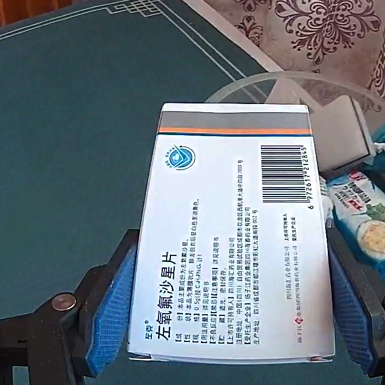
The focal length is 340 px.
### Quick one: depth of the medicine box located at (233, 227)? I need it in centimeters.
~10.7 centimeters

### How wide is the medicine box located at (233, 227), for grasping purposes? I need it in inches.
~2.5 inches

